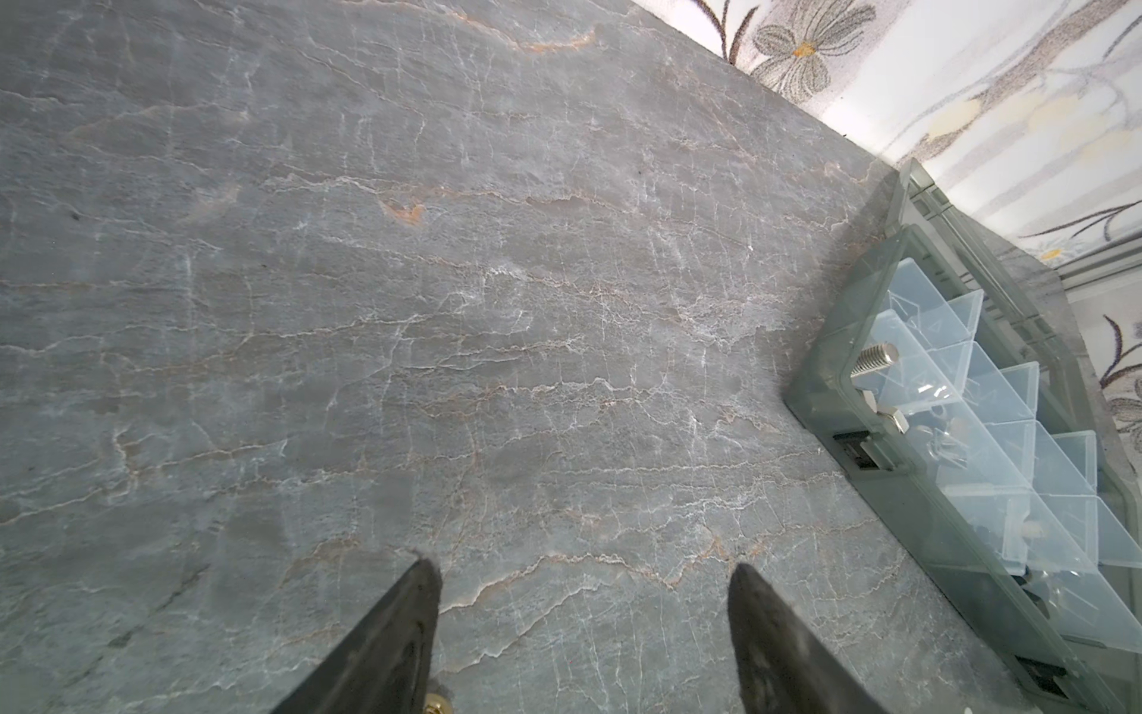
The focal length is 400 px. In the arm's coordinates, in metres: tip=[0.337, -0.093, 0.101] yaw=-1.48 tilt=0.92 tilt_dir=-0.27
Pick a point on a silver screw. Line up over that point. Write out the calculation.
Silver screw: pixel (875, 362)
Going straight down, the gripper lands at: (494, 551)
Error right in the image ≈ 0.220 m
Error up in the image ≈ 0.097 m
Image right, in the arm's axes = (cos(yaw), sin(yaw)) = (cos(-1.48), sin(-1.48)) = (0.091, -0.996)
Image up, in the arm's axes = (-sin(yaw), cos(yaw)) = (0.996, 0.091)
Move = error right · image right + error up · image up = 0.220 · (0.091, -0.996) + 0.097 · (0.996, 0.091) = (0.117, -0.210) m
Goal = tip + move = (0.337, -0.093) + (0.117, -0.210) = (0.454, -0.303) m
Length of the move = √(0.117² + (-0.210)²) = 0.240 m
Lined up before the move (within 0.02 m)? 0.240 ≥ 0.02, so no
